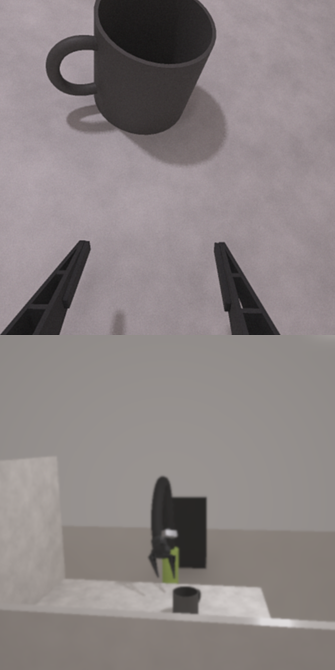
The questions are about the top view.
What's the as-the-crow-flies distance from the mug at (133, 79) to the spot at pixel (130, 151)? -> 2.8 inches
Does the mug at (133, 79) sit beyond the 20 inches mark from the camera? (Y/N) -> N
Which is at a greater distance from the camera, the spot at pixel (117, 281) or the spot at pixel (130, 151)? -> the spot at pixel (130, 151)
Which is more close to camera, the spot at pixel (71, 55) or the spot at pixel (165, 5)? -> the spot at pixel (165, 5)
